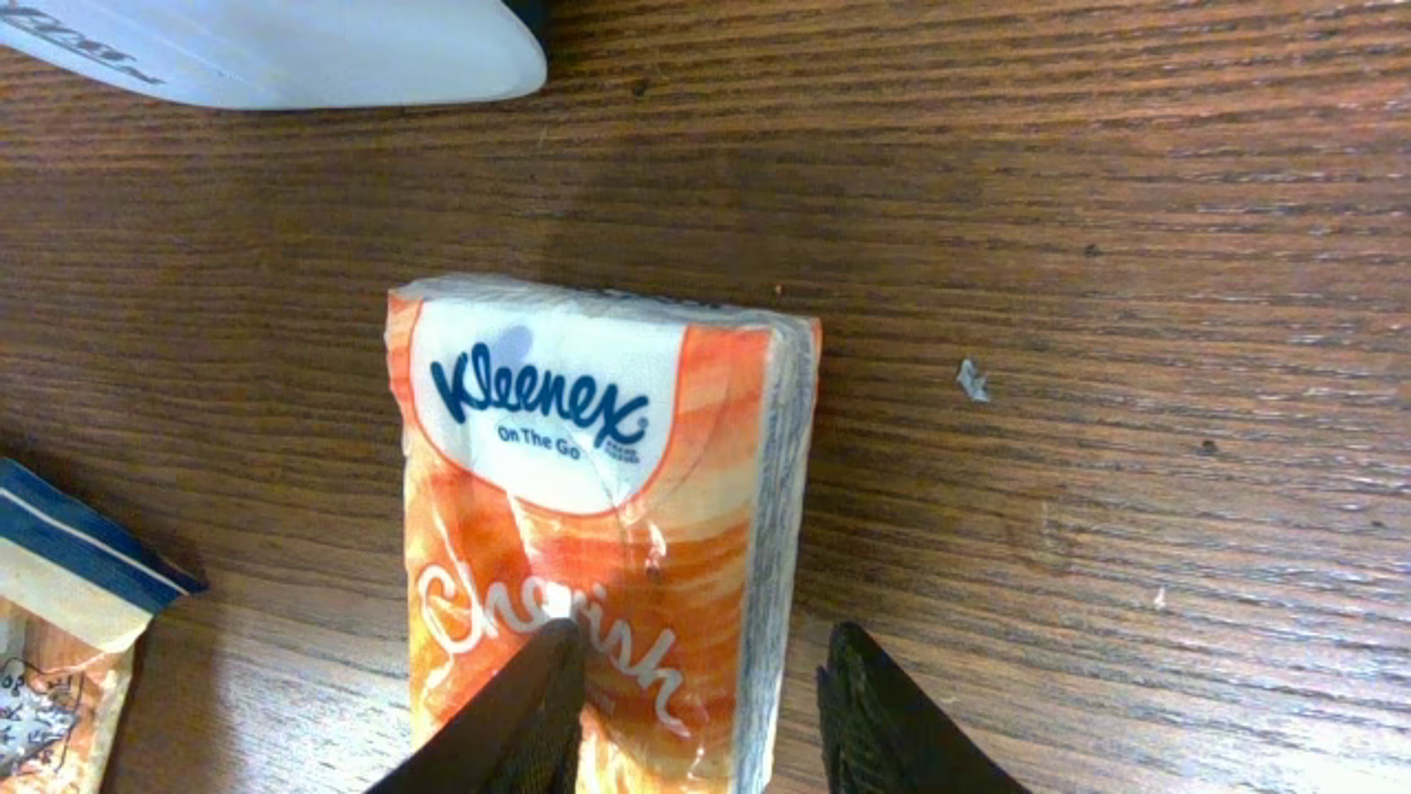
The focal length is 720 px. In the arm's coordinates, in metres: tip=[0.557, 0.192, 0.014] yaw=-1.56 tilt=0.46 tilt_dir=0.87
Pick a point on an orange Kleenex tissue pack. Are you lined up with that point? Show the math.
Orange Kleenex tissue pack: pixel (609, 406)
Where the gripper would land: (697, 658)
Gap right in the image ≈ -0.006 m
Gap up in the image ≈ 0.035 m
Image right, in the arm's axes = (cos(yaw), sin(yaw)) = (cos(-1.56), sin(-1.56)) = (0.011, -1.000)
Image up, in the arm's axes = (-sin(yaw), cos(yaw)) = (1.000, 0.011)
Move = gap right × image right + gap up × image up = -0.006 × (0.011, -1.000) + 0.035 × (1.000, 0.011) = (0.035, 0.006) m
Target = tip + move = (0.557, 0.192) + (0.035, 0.006) = (0.592, 0.198) m
Distance to move = √(0.035² + 0.006²) = 0.036 m
Lined up (within 0.02 m)? 0.036 ≥ 0.02, so no
